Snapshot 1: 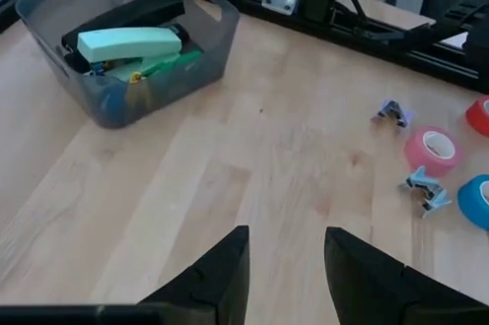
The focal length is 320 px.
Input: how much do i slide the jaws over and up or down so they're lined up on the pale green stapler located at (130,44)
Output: left: 14.7 centimeters, up: 7.7 centimeters
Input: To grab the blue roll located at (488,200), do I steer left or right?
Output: right
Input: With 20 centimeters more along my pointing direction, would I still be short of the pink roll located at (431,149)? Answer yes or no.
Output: yes
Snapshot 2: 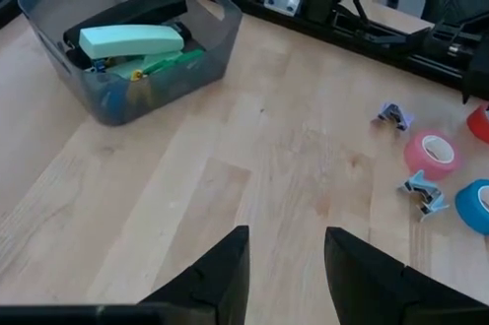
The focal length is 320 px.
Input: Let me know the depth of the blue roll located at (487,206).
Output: approx. 36.5 centimeters
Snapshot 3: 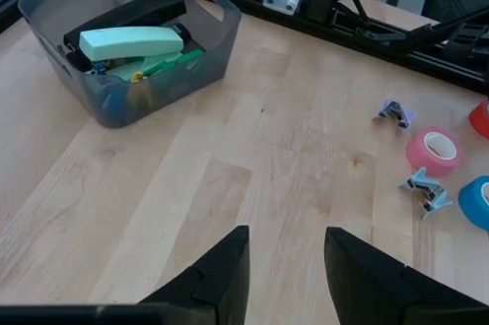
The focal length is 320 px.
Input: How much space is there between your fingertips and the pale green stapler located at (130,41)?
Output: approx. 32.1 centimeters
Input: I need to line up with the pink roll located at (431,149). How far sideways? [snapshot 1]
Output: right: 20.5 centimeters
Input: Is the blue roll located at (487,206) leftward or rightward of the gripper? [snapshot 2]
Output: right
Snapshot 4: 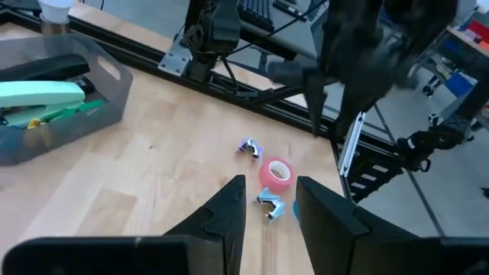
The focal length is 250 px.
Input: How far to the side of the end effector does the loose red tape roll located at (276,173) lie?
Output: right: 4.4 centimeters
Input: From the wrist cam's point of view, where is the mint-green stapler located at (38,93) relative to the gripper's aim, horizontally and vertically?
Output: left: 28.7 centimeters, up: 0.3 centimeters
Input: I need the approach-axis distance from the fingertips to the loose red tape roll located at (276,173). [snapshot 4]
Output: approx. 30.7 centimeters
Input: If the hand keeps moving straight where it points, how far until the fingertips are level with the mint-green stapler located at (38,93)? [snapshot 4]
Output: approx. 22.9 centimeters
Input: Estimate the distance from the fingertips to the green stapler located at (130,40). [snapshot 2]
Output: approx. 32.2 centimeters
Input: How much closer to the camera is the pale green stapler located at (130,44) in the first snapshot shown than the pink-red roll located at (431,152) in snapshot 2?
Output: 5.3 centimeters
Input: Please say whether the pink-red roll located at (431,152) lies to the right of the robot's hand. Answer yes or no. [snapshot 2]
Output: yes
